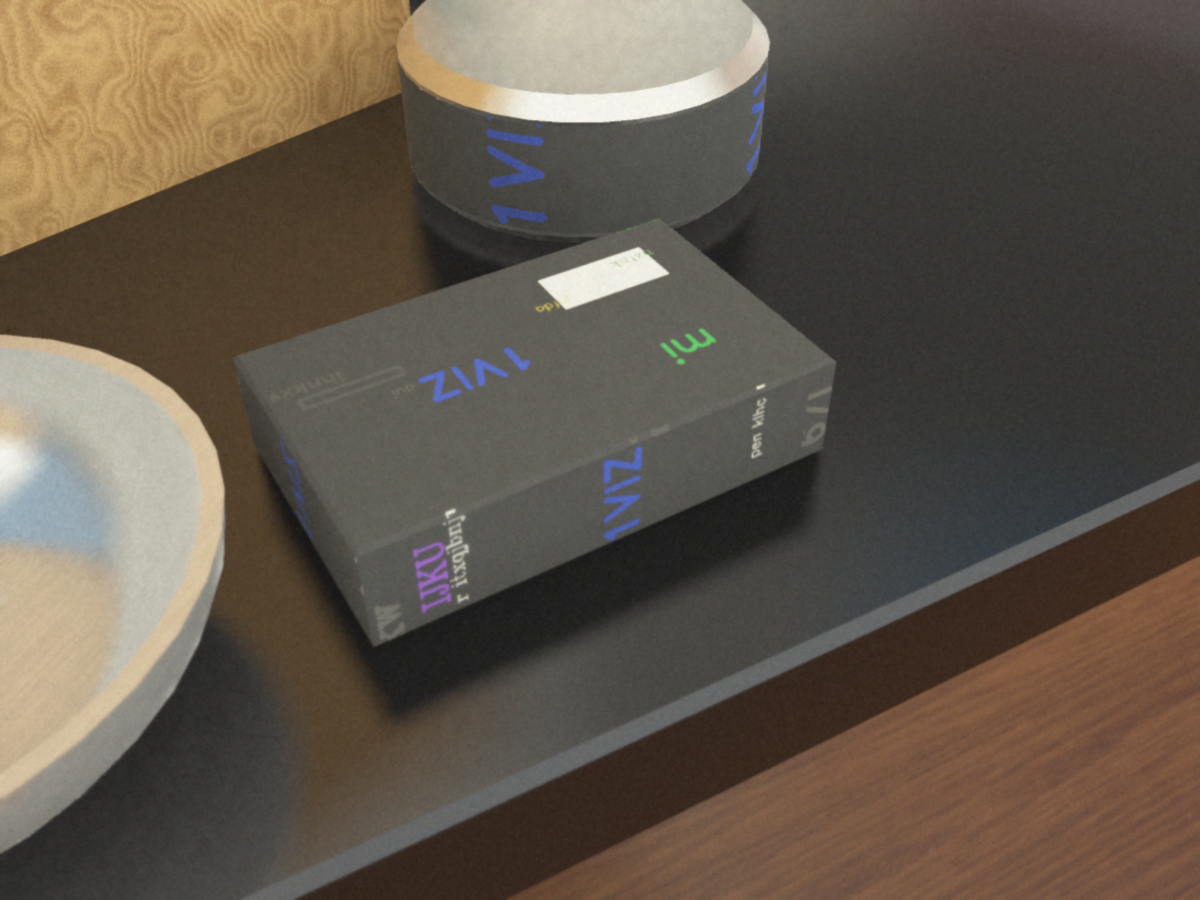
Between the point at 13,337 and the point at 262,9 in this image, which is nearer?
the point at 13,337

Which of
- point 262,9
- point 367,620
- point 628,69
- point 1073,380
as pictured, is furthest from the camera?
point 262,9

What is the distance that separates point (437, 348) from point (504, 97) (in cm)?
7.0

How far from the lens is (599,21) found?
27.2cm

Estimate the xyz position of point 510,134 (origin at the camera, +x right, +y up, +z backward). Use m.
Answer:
(-0.019, 0.065, -0.249)

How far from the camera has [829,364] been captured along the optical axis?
202mm

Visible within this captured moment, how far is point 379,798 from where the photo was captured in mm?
164

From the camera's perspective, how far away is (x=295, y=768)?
16.7 centimetres

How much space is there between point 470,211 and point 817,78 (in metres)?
0.12

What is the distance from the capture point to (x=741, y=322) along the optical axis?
0.687 ft

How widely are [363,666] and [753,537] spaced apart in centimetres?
6.7

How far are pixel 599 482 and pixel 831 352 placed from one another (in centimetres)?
7.2

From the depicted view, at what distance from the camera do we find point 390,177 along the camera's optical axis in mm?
290

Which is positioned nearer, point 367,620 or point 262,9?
point 367,620

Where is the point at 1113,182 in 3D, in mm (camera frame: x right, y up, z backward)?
(123, 64, -288)

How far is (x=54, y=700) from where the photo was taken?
171 millimetres

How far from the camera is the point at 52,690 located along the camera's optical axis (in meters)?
0.17
